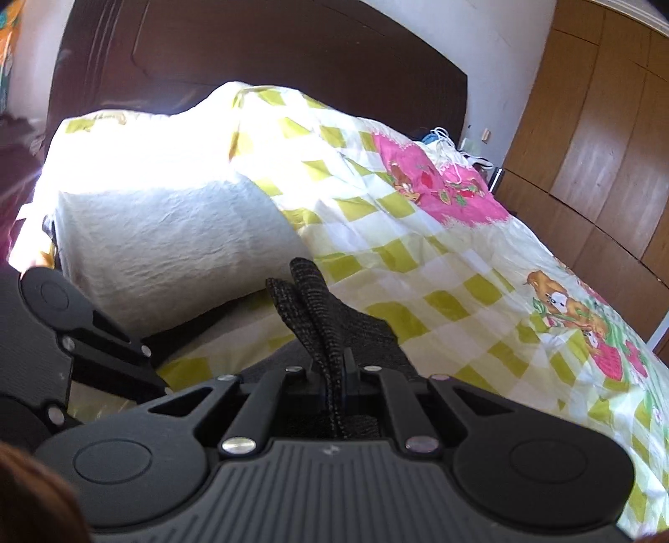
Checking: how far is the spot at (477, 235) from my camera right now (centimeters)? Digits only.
71.8
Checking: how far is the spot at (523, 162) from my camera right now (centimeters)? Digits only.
186.4
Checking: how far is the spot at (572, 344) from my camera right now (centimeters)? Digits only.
40.3
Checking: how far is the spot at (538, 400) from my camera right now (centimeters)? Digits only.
26.4
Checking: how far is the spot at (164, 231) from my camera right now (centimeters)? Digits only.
23.5
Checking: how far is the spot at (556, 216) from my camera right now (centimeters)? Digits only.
173.4
